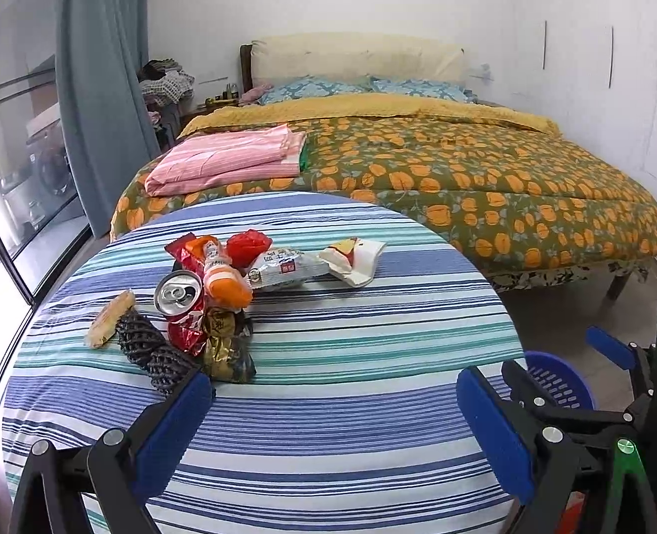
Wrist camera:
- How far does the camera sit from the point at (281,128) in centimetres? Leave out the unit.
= 75.0
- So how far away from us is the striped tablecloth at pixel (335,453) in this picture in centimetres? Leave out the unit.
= 19.7
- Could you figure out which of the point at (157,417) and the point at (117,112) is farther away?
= point at (117,112)
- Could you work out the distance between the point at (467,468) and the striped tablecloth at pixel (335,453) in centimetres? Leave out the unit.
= 10.4
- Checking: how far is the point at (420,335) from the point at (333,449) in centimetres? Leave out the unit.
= 14.1
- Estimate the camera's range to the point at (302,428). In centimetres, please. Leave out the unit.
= 21.5
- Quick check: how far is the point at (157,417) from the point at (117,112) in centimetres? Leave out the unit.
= 200.2
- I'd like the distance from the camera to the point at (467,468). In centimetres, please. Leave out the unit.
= 17.5
